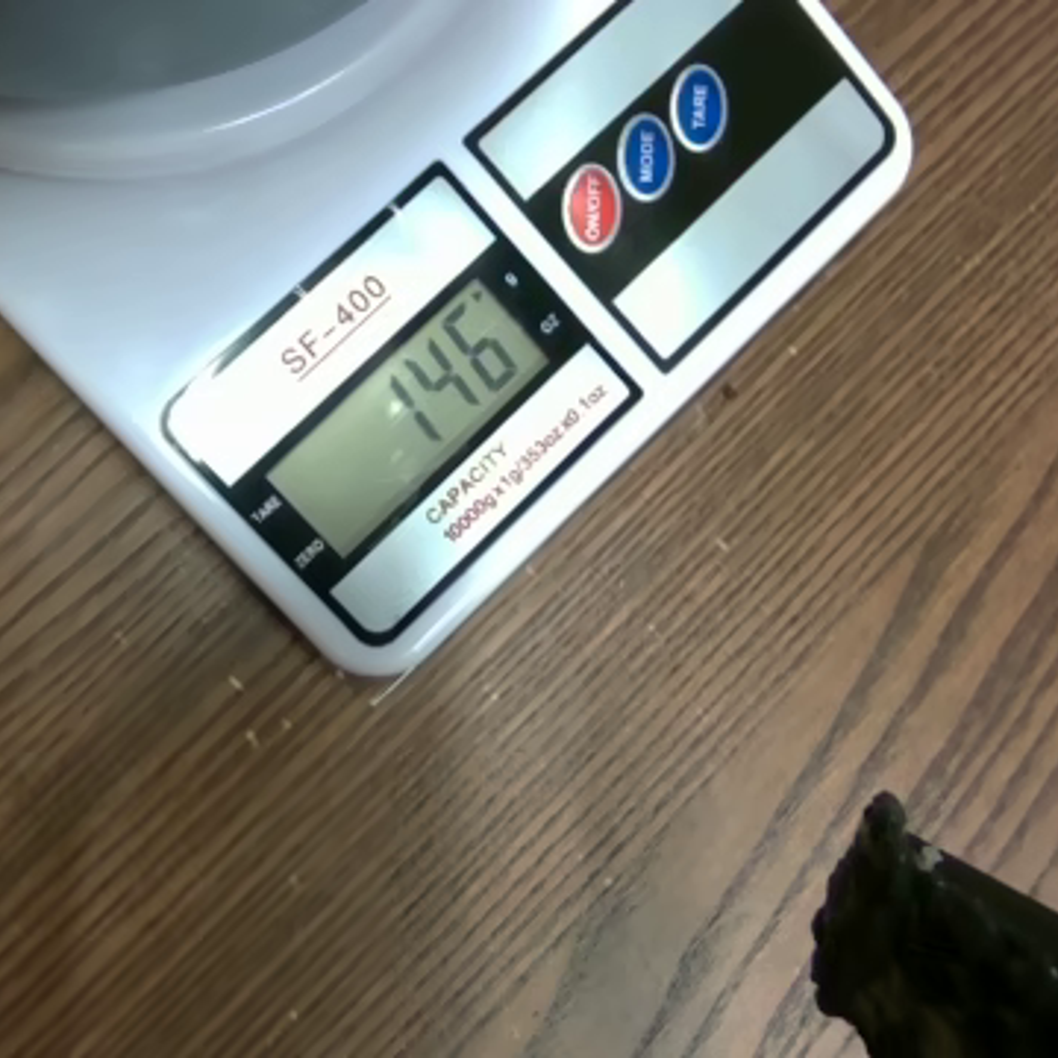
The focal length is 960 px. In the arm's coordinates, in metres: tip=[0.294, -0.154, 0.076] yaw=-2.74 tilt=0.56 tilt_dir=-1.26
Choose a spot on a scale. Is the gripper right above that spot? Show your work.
Scale: at (386, 263)
Spot straight below the gripper: (362, 755)
Gap right in the picture: about 0.002 m
Gap up in the picture: about 0.087 m
Picture right, in the arm's axes = (cos(yaw), sin(yaw)) = (cos(-2.74), sin(-2.74)) = (-0.920, -0.391)
Picture up, in the arm's axes = (-sin(yaw), cos(yaw)) = (0.391, -0.920)
Move = gap right * picture right + gap up * picture up = 0.002 * (-0.920, -0.391) + 0.087 * (0.391, -0.920) = (0.032, -0.081) m
Goal = tip + move = (0.294, -0.154) + (0.032, -0.081) = (0.326, -0.235) m
Distance to move = sqrt(0.032^2 + (-0.081)^2) = 0.087 m
Lined up (within 0.02 m)? 0.087 >= 0.02, so no
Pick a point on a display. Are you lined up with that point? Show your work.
Display: at (465, 365)
Spot straight below the gripper: (362, 755)
Gap right in the picture: about 0.017 m
Gap up in the picture: about 0.070 m
Picture right, in the arm's axes = (cos(yaw), sin(yaw)) = (cos(-2.74), sin(-2.74)) = (-0.920, -0.391)
Picture up, in the arm's axes = (-sin(yaw), cos(yaw)) = (0.391, -0.920)
Move = gap right * picture right + gap up * picture up = 0.017 * (-0.920, -0.391) + 0.070 * (0.391, -0.920) = (0.012, -0.071) m
Goal = tip + move = (0.294, -0.154) + (0.012, -0.071) = (0.306, -0.225) m
Distance to move = sqrt(0.012^2 + (-0.071)^2) = 0.072 m
Lined up (within 0.02 m)? 0.072 >= 0.02, so no
